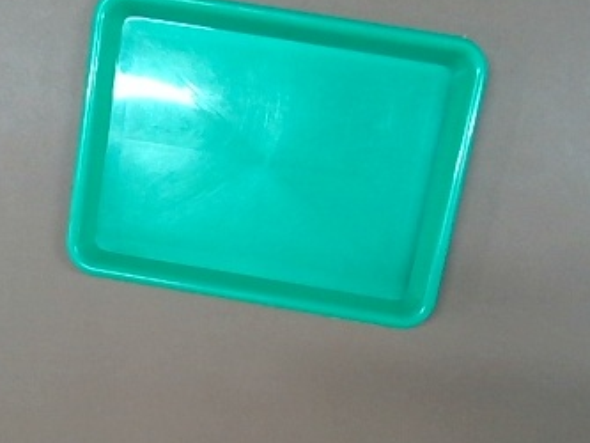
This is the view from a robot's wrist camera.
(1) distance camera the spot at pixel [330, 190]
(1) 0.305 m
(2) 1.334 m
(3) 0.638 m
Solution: (3)
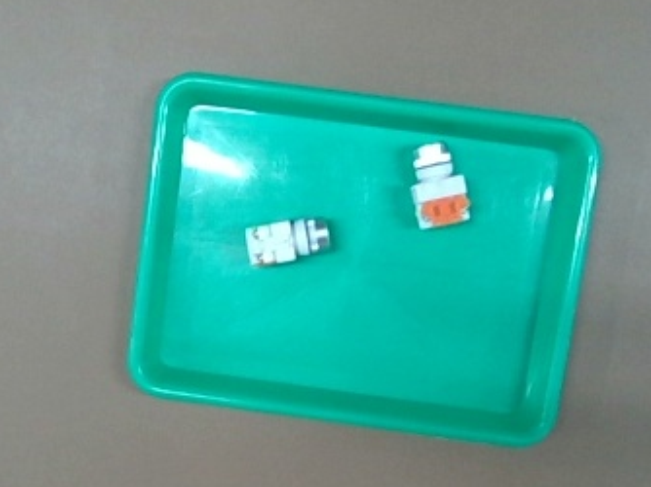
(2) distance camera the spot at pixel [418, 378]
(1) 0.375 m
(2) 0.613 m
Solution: (2)
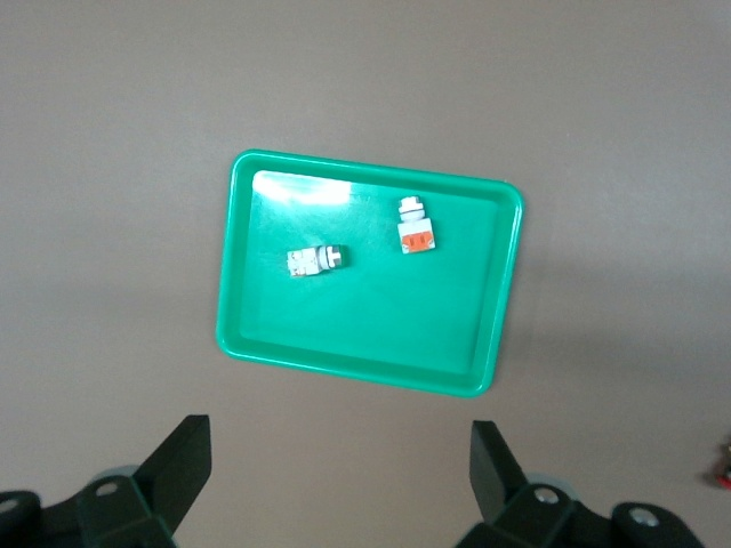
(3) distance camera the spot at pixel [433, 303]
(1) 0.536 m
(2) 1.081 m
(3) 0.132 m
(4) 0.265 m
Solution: (1)
